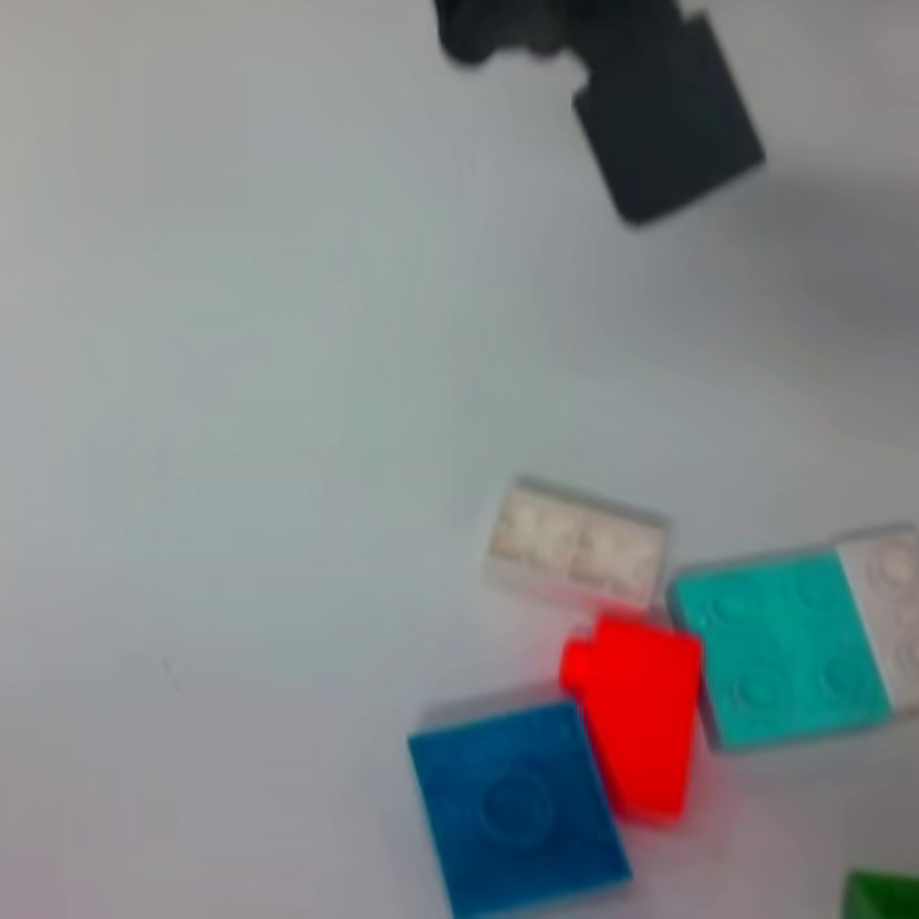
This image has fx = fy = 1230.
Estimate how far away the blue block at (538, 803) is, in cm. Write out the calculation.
Physical size ≈ 3.1 cm
Opposite edges: (431, 832), (600, 787)
Size in the image = √((600 - 431)² + (832 - 787)²) = 175 px
Distance from the camera = focal length × physical size / size in the image = 1230 × 3.1 / 175 = 21.8 cm
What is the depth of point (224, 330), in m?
0.26
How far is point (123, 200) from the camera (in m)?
0.28
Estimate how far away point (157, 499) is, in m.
0.25
